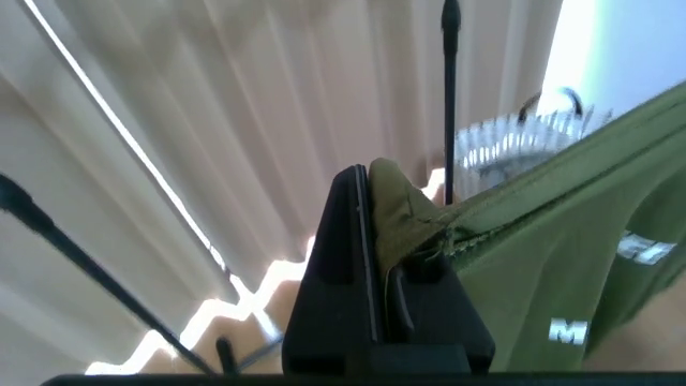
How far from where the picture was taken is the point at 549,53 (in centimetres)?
121.9

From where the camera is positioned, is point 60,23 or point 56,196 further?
point 56,196

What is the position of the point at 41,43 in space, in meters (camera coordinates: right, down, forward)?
(-0.482, -0.241, 0.570)

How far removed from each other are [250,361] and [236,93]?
0.753 m

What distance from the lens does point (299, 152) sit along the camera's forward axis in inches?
36.99

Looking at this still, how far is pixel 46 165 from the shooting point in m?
0.696

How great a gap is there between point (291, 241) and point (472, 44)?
0.811 m

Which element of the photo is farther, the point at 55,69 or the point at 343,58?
the point at 343,58

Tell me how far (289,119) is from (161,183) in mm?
335

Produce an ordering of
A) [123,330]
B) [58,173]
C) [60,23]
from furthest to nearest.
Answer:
1. [123,330]
2. [58,173]
3. [60,23]

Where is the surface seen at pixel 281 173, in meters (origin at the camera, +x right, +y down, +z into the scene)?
(-0.157, -0.052, 0.969)

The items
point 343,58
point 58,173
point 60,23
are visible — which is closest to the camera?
point 60,23

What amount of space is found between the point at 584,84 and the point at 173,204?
1.365 meters

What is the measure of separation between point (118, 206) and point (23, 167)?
202 millimetres

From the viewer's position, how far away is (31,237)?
0.760 meters

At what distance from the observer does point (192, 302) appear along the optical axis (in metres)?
1.114

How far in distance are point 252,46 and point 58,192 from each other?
503mm

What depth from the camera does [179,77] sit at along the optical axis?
0.714 meters

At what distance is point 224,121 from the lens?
2.586 ft

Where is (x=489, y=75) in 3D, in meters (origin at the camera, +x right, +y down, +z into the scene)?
(0.490, -0.378, 1.139)

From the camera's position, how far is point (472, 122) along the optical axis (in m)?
1.232

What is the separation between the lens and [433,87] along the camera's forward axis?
1.048 m

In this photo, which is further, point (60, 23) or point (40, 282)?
point (40, 282)
